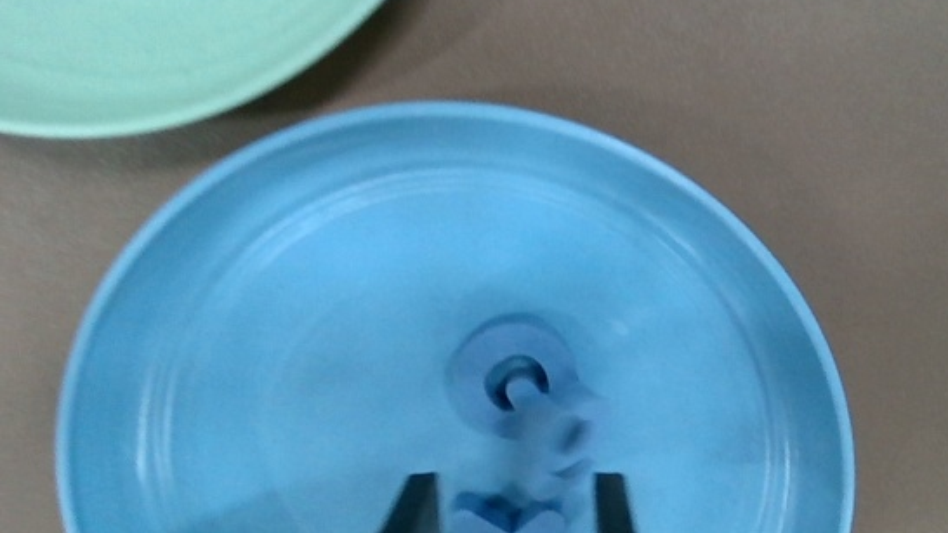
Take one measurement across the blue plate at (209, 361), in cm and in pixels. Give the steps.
Actual size ≈ 18.9 cm
Edges: (63, 388), (841, 388)
Apparent size = 841 − 63 = 778 px
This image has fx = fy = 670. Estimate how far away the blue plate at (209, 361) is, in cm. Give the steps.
Distance from the camera = focal length × actual size / apparent size = 670 × 18.9 / 778 = 16.3 cm
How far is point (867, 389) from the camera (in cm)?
19.1
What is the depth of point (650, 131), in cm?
17.6
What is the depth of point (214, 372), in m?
0.180
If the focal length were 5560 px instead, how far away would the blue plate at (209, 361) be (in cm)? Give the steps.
Distance from the camera = focal length × actual size / apparent size = 5560 × 18.9 / 778 = 135.1 cm
